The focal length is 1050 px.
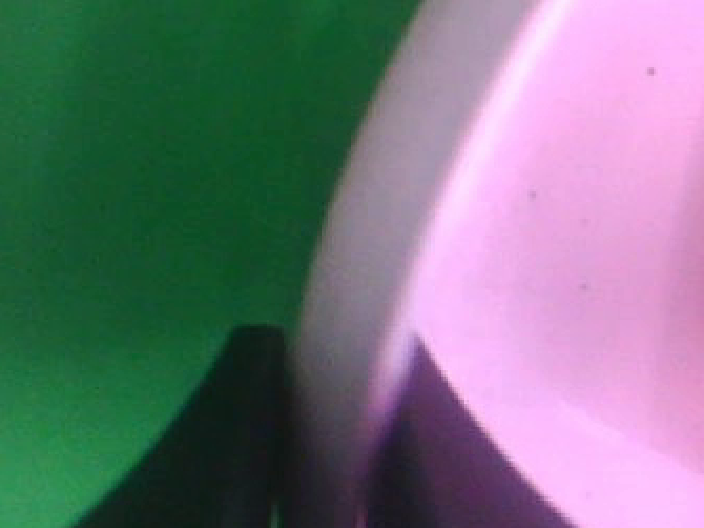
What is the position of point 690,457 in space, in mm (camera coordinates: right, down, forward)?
(50, 28, 164)

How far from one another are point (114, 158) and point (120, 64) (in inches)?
0.43

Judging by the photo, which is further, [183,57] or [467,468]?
[183,57]

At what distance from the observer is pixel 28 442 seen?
12.5 centimetres

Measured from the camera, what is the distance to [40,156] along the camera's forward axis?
0.113m

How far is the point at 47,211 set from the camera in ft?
0.379

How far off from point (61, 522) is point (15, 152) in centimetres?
4.6

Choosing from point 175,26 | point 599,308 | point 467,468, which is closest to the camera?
point 467,468

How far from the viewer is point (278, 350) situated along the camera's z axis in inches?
4.35

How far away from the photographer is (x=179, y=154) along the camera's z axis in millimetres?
121

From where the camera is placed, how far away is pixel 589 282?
144mm

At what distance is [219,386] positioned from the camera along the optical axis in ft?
0.333

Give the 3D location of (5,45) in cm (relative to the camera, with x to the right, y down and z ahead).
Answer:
(-3.6, -2.3, 10.7)

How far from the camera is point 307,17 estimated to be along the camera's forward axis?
12.3cm

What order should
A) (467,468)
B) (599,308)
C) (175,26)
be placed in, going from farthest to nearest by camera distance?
(599,308)
(175,26)
(467,468)

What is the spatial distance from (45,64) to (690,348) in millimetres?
102

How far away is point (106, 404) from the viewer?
128mm

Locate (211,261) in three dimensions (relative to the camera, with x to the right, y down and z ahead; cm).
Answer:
(-1.7, 0.0, 12.8)

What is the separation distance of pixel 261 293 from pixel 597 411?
5.1cm

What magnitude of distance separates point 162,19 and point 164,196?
0.021m
